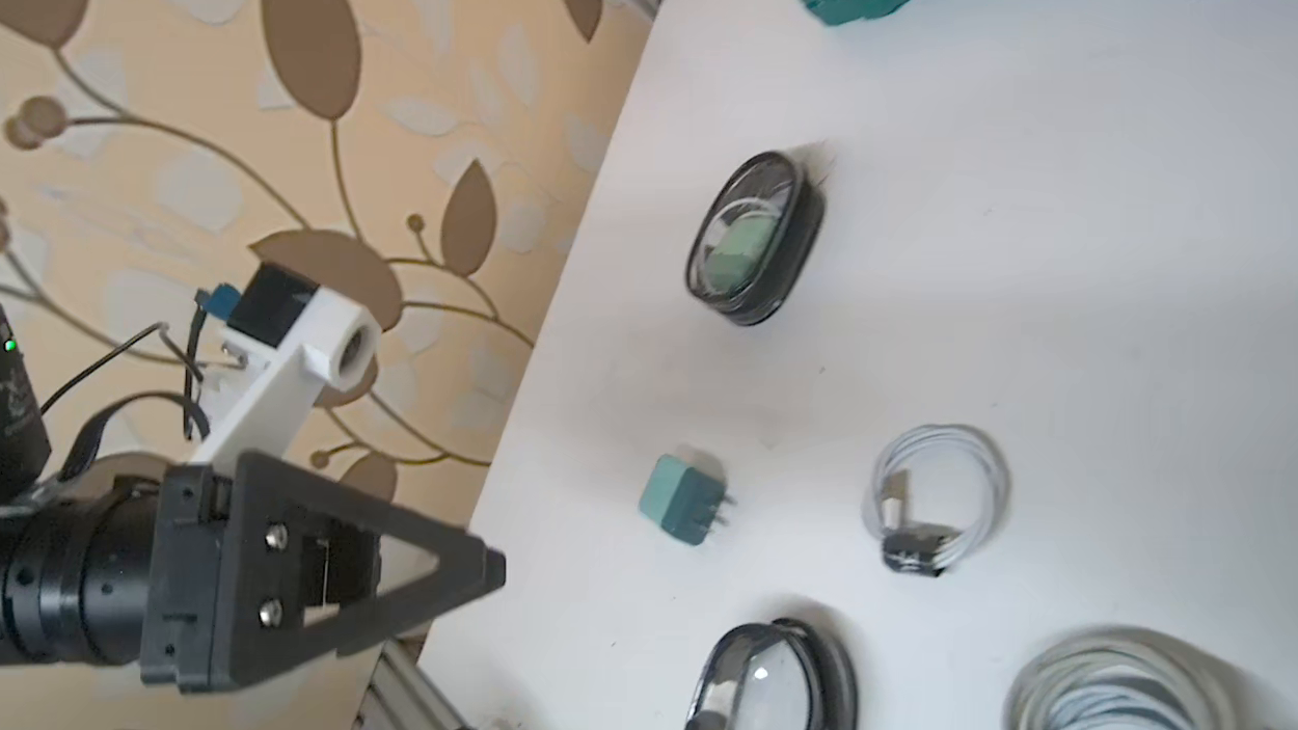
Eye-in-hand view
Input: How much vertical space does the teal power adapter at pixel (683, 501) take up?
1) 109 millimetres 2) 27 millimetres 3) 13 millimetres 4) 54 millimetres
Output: 2
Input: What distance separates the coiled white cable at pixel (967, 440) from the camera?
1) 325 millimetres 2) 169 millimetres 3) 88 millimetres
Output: 1
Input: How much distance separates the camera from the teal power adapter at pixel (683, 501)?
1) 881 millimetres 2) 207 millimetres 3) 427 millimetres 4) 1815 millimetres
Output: 3
